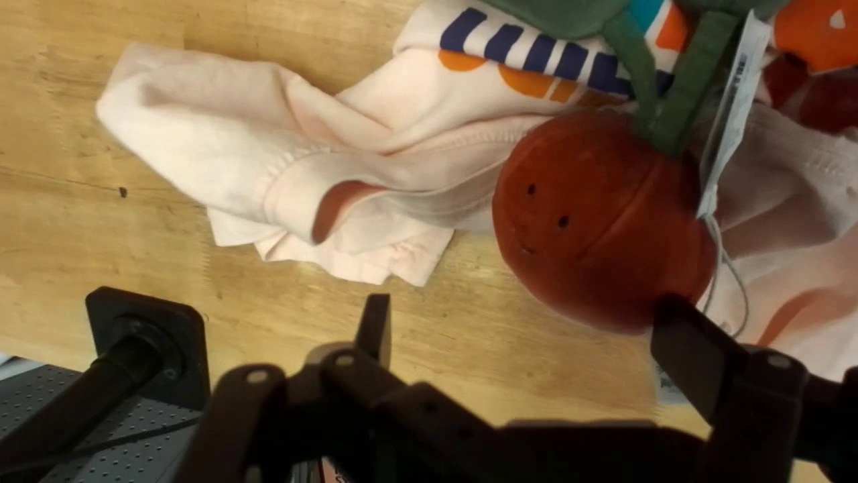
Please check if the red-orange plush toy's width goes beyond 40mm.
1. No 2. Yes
2

